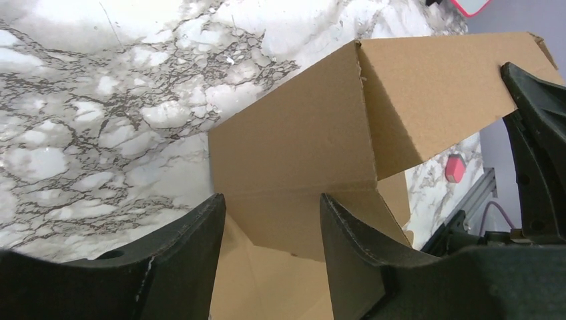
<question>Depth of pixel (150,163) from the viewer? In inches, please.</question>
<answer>Measured from the camera, pixel (150,163) is 9.4 in away.</answer>
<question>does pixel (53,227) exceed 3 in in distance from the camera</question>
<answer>Yes.</answer>
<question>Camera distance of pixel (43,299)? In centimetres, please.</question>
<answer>Pixel (43,299) lies at roughly 4.1 cm from the camera.</answer>
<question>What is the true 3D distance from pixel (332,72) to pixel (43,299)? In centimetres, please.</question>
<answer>Pixel (332,72) and pixel (43,299) are 13.2 cm apart.</answer>
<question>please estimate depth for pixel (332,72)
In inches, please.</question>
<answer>In this image, the depth of pixel (332,72) is roughly 5.5 in.</answer>
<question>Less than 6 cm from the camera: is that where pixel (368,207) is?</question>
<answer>No.</answer>
